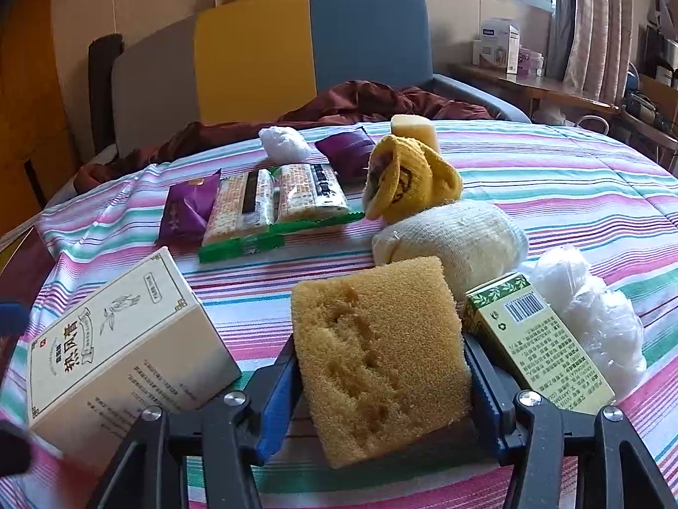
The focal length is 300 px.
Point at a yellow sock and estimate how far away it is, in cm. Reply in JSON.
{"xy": [412, 182], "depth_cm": 17.0}
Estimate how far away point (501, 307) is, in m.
0.11
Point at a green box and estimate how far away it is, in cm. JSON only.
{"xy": [539, 343], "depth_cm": 9.8}
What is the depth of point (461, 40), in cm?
102.2
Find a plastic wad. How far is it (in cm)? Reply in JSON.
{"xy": [593, 309], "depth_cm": 10.6}
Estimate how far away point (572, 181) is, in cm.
27.9
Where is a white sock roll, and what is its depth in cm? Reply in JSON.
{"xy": [457, 240], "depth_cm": 13.4}
